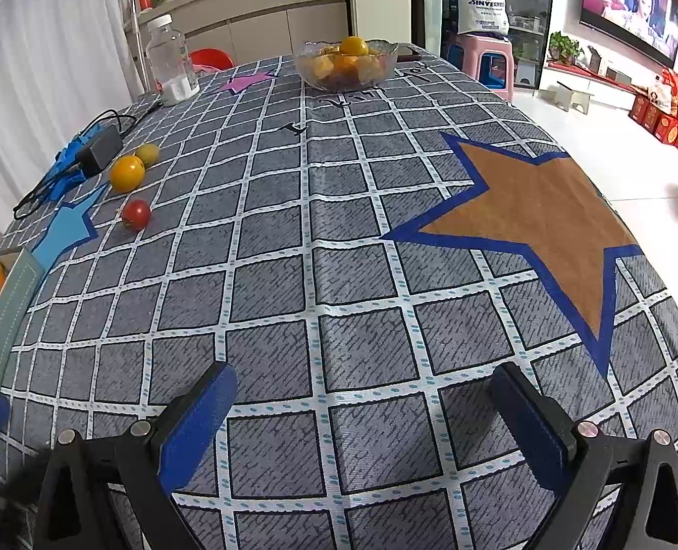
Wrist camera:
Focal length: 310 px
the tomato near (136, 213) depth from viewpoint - 18.1 centimetres
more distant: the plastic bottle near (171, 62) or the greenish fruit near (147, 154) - the plastic bottle
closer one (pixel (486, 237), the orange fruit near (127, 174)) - pixel (486, 237)
